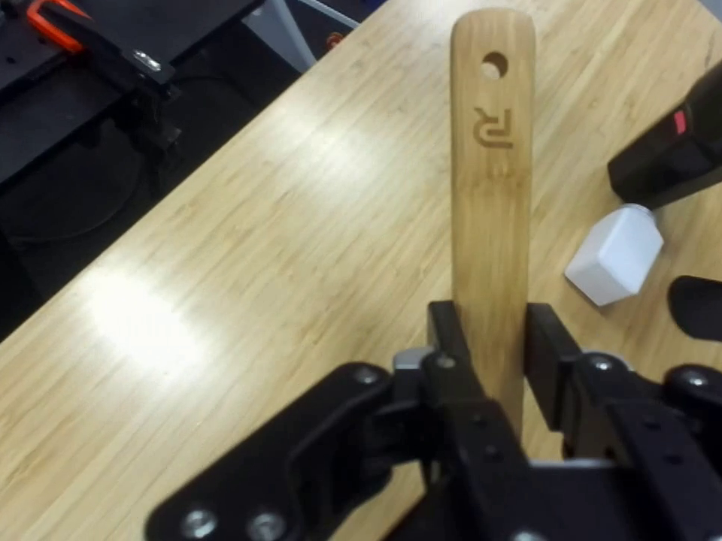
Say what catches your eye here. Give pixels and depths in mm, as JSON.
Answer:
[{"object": "stick", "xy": [492, 188], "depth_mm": 152}]

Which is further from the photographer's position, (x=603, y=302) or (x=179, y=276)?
(x=603, y=302)

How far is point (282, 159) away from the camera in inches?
12.71

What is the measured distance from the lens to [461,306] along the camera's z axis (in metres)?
0.159

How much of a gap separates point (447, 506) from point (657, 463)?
0.034m

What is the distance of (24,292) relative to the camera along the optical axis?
2.243ft

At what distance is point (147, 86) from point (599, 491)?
0.390m

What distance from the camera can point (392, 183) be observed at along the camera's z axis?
1.126ft

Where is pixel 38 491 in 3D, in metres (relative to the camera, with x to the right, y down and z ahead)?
(-0.133, 0.092, 0.236)

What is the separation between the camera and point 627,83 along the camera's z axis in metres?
0.453

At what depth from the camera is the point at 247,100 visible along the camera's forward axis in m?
1.299

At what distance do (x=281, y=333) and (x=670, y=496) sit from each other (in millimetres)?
232

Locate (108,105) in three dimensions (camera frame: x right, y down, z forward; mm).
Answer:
(-179, -117, 405)

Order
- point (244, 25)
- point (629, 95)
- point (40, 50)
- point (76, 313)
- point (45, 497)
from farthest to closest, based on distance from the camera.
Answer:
point (244, 25)
point (629, 95)
point (40, 50)
point (76, 313)
point (45, 497)

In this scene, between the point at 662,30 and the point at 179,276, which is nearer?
the point at 179,276

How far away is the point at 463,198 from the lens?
0.504ft

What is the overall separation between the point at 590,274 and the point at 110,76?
0.359m

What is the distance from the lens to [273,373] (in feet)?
0.926
